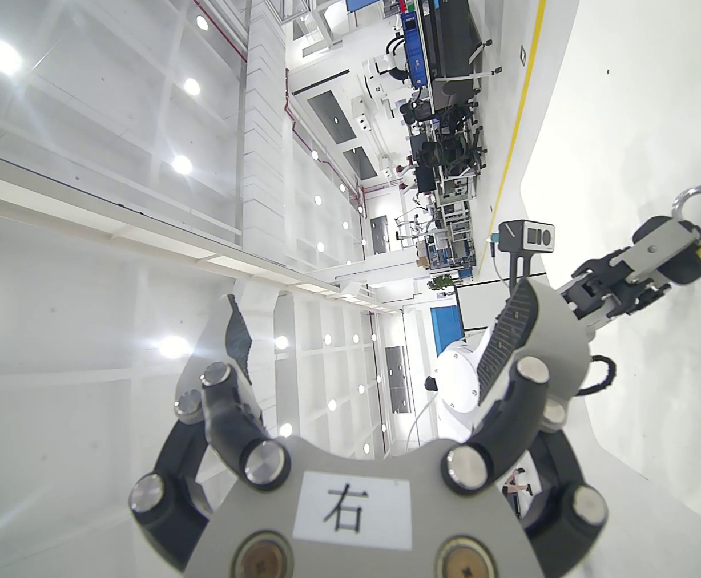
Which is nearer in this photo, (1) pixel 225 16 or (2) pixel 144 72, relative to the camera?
(2) pixel 144 72

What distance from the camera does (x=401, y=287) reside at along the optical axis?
681.2 cm

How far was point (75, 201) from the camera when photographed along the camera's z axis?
2235mm

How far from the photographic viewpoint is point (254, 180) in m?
4.189

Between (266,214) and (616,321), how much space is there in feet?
14.863

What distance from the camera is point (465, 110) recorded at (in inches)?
158.93

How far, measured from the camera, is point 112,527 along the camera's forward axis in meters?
2.644

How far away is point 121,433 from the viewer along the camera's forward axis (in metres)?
2.884

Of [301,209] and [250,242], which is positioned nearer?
[250,242]

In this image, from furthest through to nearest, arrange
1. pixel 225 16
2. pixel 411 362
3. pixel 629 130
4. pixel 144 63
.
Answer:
1. pixel 411 362
2. pixel 225 16
3. pixel 144 63
4. pixel 629 130

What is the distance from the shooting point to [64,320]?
2497 millimetres

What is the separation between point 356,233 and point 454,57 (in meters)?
4.683

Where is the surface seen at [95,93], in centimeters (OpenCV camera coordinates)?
(-282.5, -214.1, 267.2)

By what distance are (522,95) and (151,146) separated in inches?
163.34

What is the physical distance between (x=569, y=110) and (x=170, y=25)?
5.422 meters

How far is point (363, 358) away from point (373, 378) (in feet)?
2.200

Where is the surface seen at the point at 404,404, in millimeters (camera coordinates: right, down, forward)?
(1306, 2681, 6422)

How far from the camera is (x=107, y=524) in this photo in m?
2.613

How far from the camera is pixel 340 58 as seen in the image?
5.034 metres

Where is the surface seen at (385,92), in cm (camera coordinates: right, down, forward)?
(52.2, -287.7, 378.3)

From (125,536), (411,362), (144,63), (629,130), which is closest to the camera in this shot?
(629,130)

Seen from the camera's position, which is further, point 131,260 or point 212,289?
point 212,289

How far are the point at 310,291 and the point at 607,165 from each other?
5.120m
